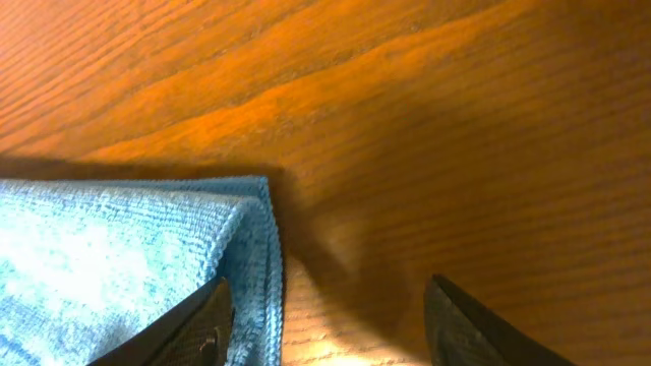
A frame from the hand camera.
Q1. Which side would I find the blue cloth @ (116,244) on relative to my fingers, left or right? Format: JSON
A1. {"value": "left"}

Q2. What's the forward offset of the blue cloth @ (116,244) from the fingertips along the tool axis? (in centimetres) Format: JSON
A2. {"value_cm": 3.1}

